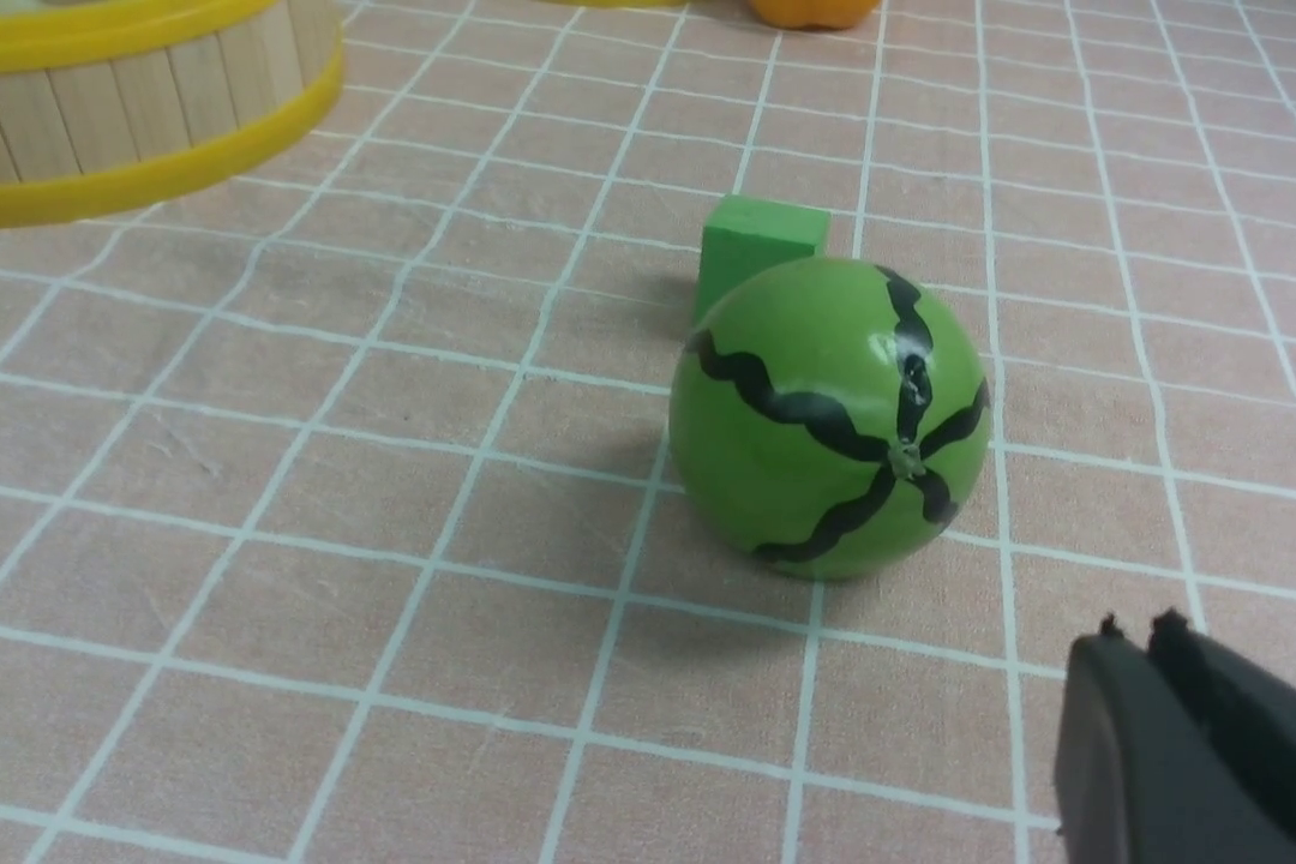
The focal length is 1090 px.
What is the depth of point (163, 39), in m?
0.36
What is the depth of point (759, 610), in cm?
27.4
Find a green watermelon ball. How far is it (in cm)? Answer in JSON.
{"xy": [827, 391], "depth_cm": 23.2}
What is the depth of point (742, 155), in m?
0.45
